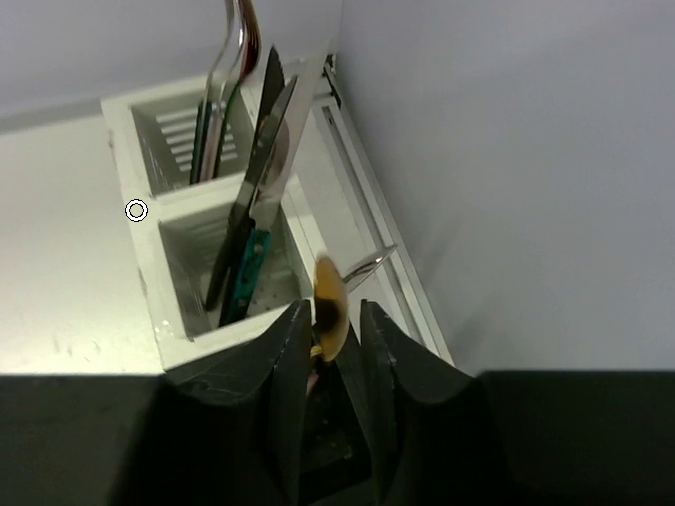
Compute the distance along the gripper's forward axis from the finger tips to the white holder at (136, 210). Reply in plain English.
Close to 0.100 m.

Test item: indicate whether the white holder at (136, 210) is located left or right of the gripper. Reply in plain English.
Left, that's it.

